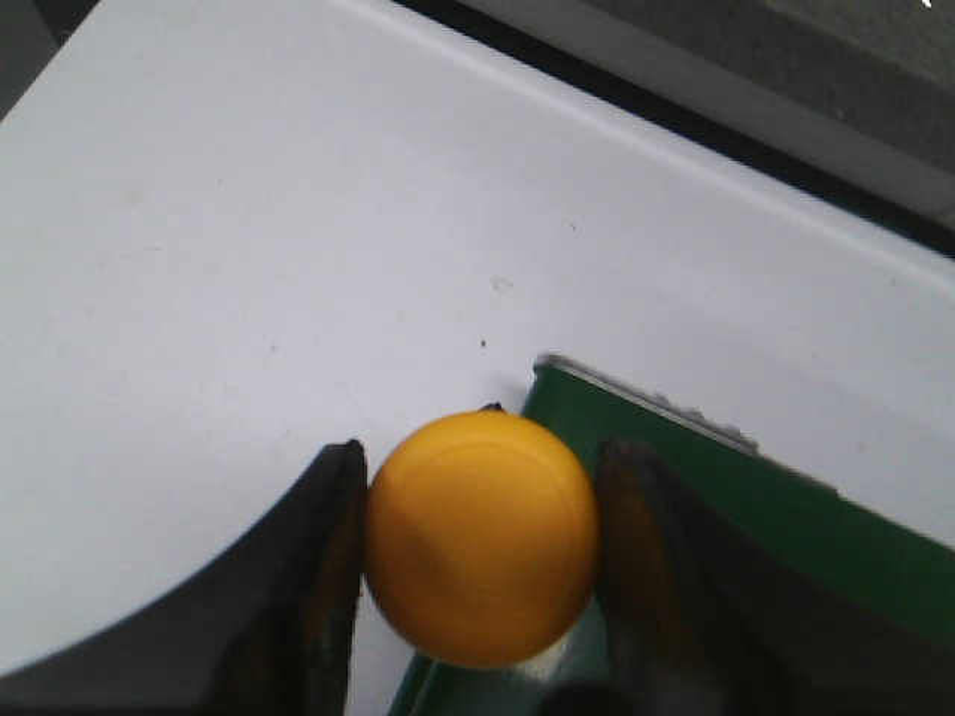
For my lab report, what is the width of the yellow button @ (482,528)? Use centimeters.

3.7

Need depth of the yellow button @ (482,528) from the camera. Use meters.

0.113

